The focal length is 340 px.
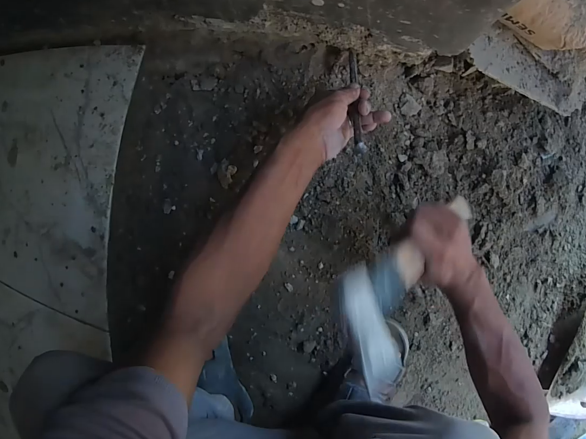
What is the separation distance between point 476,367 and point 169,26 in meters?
0.592

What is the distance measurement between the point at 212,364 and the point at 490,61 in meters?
0.638

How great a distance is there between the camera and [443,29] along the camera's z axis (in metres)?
0.261

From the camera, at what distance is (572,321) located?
526 millimetres

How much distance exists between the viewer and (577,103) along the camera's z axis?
0.401m

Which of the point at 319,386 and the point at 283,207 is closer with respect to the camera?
the point at 283,207

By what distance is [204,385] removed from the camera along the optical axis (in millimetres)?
482

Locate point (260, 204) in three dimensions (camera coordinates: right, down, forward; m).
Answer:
(-0.034, -0.015, 0.342)

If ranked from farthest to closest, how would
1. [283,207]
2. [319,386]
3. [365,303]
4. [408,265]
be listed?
1. [319,386]
2. [283,207]
3. [408,265]
4. [365,303]

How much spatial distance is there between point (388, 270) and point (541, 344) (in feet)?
1.876

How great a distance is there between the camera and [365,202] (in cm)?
52.9

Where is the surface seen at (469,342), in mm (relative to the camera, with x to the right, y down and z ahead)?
(208, 153, 343)

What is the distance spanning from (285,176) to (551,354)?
2.348 feet

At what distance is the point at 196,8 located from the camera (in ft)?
1.028

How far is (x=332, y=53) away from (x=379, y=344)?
43.6cm

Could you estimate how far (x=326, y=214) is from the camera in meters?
0.532

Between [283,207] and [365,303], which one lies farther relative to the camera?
[283,207]

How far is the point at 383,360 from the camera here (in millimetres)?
274

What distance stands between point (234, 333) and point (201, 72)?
1.493 ft

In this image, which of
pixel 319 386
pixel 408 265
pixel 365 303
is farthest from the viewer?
pixel 319 386

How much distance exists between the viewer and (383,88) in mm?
498

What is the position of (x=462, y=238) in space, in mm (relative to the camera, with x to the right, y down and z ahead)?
(187, 23, 337)

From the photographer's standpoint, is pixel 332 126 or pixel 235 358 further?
pixel 235 358
